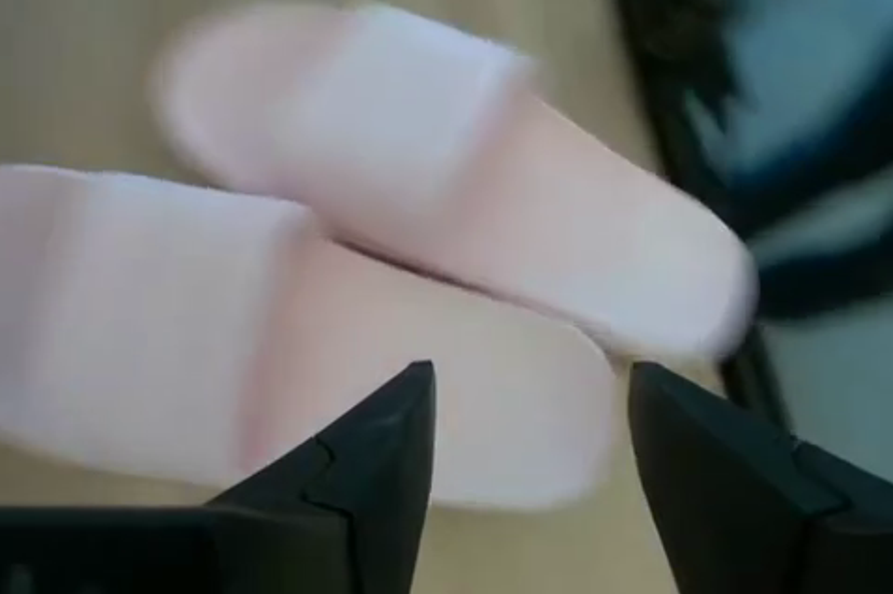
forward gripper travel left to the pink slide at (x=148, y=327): 59 mm
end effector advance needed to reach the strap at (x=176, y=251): 71 mm
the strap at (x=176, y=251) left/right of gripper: Left
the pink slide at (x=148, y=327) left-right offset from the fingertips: 101 mm left
